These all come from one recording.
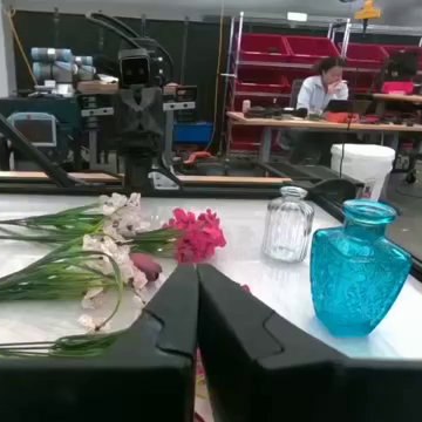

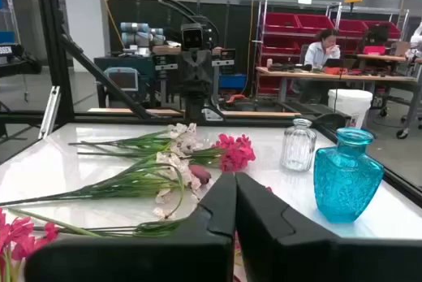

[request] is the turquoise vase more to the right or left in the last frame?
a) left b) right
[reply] b
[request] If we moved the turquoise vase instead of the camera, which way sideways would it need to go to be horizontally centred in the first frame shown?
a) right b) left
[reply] b
